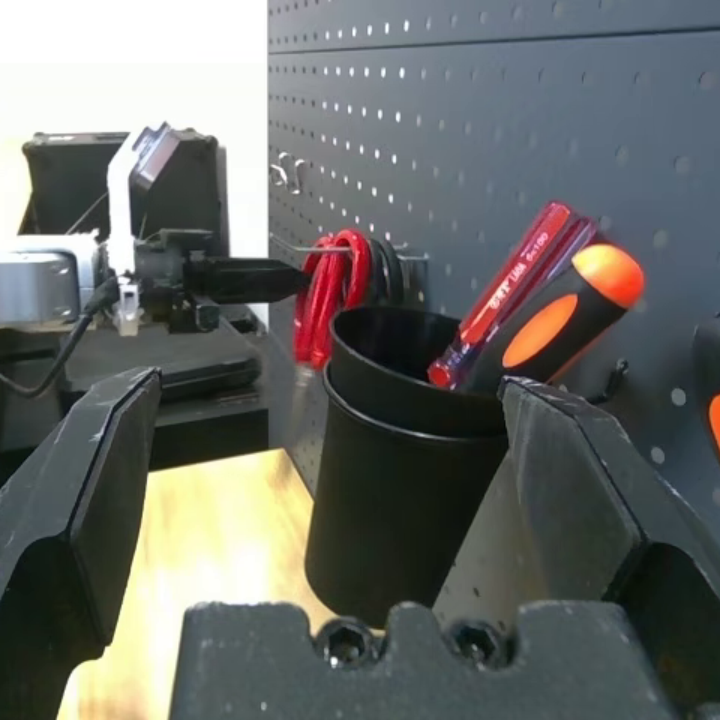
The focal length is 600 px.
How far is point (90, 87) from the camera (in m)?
1.803
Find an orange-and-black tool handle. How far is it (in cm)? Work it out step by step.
Position in the image: (567, 314)
Endpoints: (527, 302), (577, 355)
Apparent size = sqrt((577 - 527)^2 + (355 - 302)^2) = 73 px
Physical size: about 2.2 cm
Depth = focal length * physical size / apparent size = 600 * 2.2 / 73 = 18.1 cm
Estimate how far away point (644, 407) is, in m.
0.214
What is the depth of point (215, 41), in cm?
176.5
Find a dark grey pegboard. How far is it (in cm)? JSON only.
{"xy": [437, 146], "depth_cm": 31.9}
